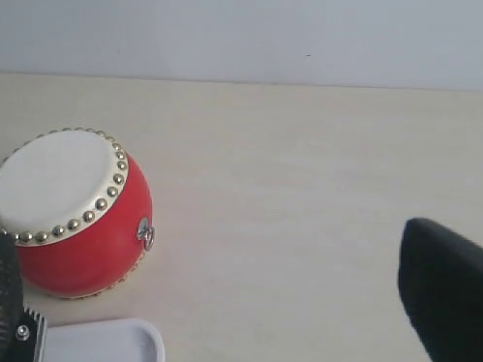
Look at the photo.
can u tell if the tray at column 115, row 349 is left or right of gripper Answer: left
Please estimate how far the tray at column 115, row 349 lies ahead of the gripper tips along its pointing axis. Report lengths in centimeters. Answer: 20.4
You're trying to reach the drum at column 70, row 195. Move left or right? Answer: left
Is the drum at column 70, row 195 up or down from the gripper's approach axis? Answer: down
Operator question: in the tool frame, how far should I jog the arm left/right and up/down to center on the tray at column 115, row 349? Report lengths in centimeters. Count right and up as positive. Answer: -6.9, -23.3
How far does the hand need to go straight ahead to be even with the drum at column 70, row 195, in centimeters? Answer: 23.8
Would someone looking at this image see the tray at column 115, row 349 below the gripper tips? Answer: yes
